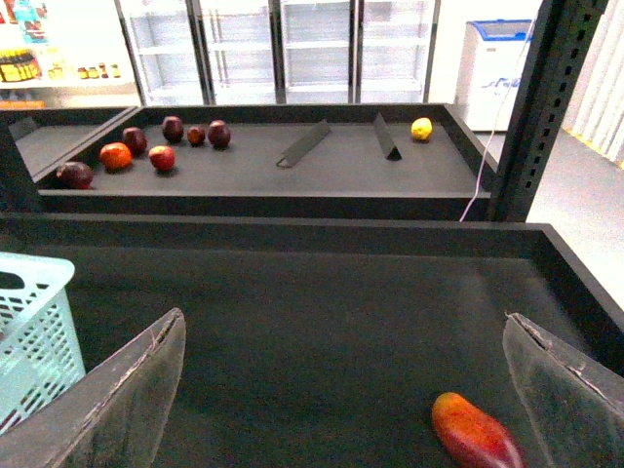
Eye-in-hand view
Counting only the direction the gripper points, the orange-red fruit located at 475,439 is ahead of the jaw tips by 0.183 m.
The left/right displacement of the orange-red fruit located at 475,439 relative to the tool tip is 0.172 m right.
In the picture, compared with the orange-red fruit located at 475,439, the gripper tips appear higher.
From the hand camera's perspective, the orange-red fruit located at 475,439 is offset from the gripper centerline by 0.337 m down.
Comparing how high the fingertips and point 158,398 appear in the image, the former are higher.
